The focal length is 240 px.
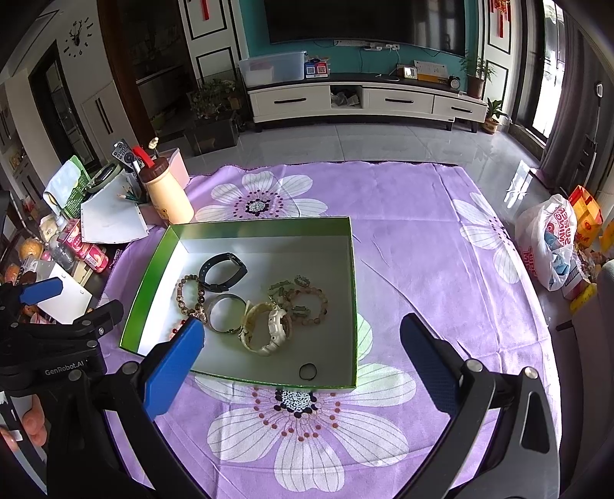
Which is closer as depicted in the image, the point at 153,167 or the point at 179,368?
the point at 179,368

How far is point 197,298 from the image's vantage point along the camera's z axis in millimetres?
325

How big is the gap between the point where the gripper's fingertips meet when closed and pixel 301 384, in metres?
0.160

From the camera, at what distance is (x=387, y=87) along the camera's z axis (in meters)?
1.378

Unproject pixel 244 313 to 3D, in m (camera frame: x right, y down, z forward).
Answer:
(-0.075, 0.080, 0.286)

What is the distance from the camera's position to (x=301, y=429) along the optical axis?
20.6 centimetres

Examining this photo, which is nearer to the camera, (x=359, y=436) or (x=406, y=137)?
(x=359, y=436)

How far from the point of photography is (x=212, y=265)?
352mm

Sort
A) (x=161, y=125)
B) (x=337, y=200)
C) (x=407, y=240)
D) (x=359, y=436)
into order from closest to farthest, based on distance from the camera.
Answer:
(x=359, y=436) < (x=407, y=240) < (x=337, y=200) < (x=161, y=125)

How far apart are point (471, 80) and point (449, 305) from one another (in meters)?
2.327

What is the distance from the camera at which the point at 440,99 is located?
1.378 meters

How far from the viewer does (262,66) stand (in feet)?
4.244

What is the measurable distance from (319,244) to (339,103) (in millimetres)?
1679

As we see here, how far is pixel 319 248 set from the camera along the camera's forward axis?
34.6cm

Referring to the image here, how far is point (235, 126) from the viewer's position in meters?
1.584

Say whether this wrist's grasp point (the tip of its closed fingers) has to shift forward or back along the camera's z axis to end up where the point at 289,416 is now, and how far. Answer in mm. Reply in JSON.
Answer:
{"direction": "forward", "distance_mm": 88}

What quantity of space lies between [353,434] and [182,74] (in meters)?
4.157

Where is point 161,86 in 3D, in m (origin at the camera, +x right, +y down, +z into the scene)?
(-1.960, -2.243, 2.234)

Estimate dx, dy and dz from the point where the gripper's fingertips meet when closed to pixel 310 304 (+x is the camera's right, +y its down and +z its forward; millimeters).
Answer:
(7, 36, 175)

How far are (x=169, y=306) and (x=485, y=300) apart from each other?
18.99 inches

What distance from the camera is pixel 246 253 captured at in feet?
1.206

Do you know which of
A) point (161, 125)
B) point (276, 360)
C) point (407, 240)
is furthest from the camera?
point (161, 125)

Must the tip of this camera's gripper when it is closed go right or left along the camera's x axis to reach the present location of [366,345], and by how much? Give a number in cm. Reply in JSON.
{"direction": "right", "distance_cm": 7.5}

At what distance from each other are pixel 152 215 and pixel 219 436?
42.5 centimetres

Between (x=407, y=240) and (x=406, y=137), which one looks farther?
(x=406, y=137)

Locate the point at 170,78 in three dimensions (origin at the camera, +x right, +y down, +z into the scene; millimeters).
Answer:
(-1936, -2498, 2349)

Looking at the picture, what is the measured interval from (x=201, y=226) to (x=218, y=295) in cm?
10.5
